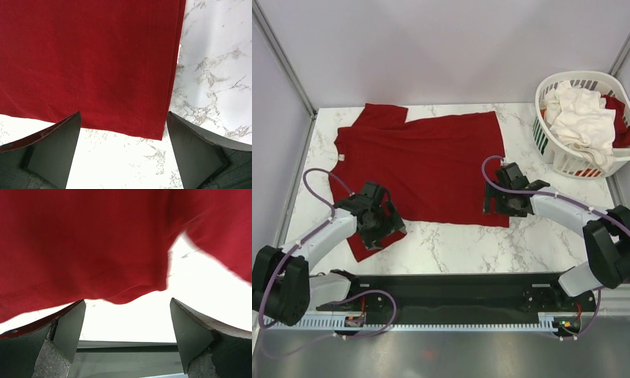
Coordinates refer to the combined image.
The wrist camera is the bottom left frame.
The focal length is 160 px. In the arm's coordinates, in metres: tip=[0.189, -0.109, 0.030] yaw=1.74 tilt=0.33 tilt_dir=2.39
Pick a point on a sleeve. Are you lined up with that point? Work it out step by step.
Sleeve: pixel (90, 248)
Spot straight below the gripper: (122, 292)
Offset right in the image ≈ -0.024 m
Offset up in the image ≈ 0.053 m
Image right, in the arm's axes = (cos(yaw), sin(yaw)) = (cos(1.74), sin(1.74)) = (-0.168, 0.986)
Image up, in the arm's axes = (-sin(yaw), cos(yaw)) = (-0.986, -0.168)
Move = offset right × image right + offset up × image up = -0.024 × (-0.168, 0.986) + 0.053 × (-0.986, -0.168) = (-0.048, -0.033) m
Target = tip + move = (0.189, -0.109) + (-0.048, -0.033) = (0.141, -0.142) m
Length of the move = √((-0.048)² + (-0.033)²) = 0.058 m
Lined up (within 0.02 m)? 0.058 ≥ 0.02, so no
